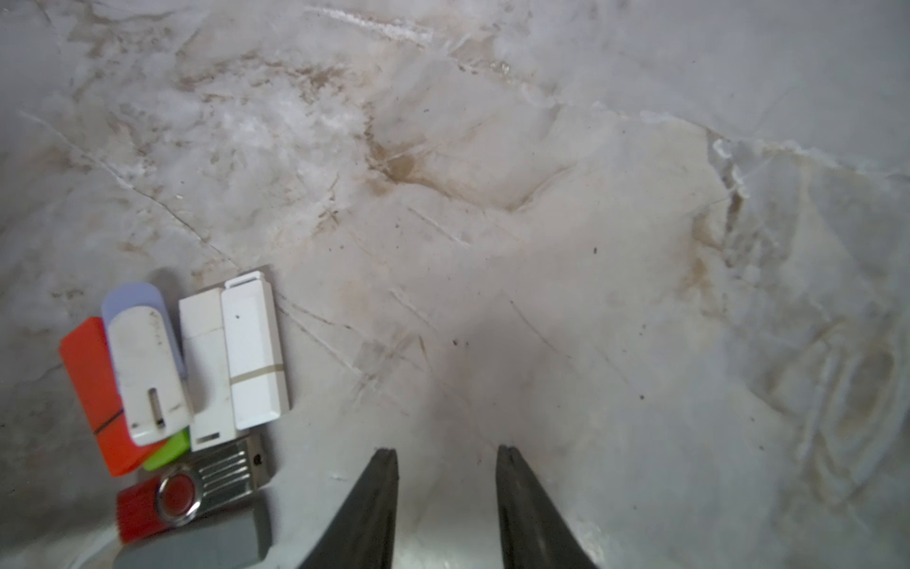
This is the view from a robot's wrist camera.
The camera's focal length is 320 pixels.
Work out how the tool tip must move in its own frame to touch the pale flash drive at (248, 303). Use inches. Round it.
3 in to the left; 1 in up; 2 in forward
